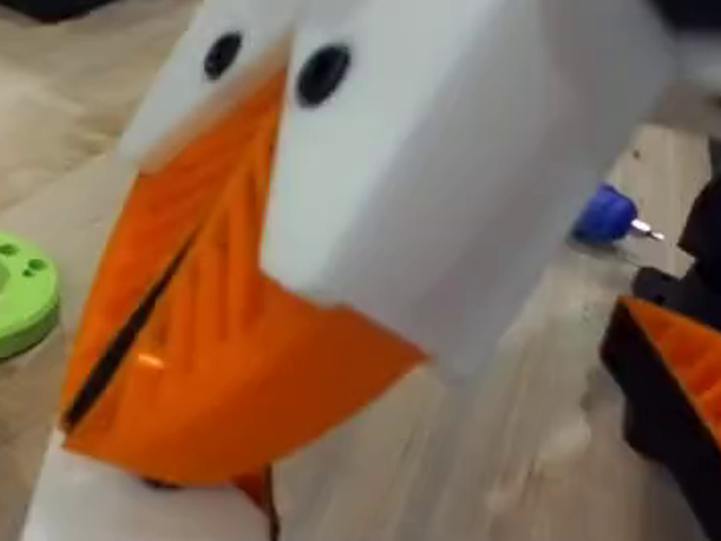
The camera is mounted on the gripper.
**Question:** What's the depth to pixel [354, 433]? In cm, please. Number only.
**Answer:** 37.8

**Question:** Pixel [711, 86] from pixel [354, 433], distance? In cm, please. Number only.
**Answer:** 28.0

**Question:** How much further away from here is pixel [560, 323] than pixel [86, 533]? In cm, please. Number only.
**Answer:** 41.3

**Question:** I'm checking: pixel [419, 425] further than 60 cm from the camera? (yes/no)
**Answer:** no

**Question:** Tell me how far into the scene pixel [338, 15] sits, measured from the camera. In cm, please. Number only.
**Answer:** 12.4

